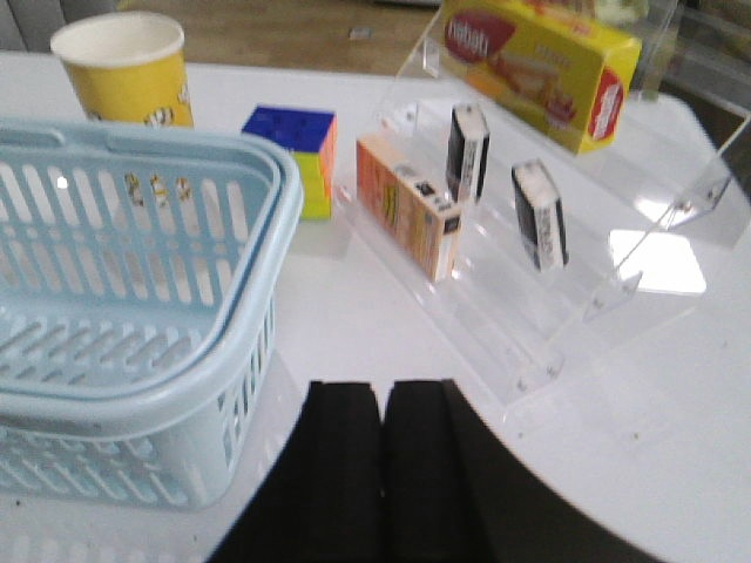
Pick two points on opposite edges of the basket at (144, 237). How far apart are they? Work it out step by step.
Actual span ≈ 24.8 cm
Edges: (134, 504), (152, 131)
Span in the image = √((152 - 134)² + (504 - 131)²) = 373 px
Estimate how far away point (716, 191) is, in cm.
40.5
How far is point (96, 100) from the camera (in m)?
0.533
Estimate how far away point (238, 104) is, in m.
0.806
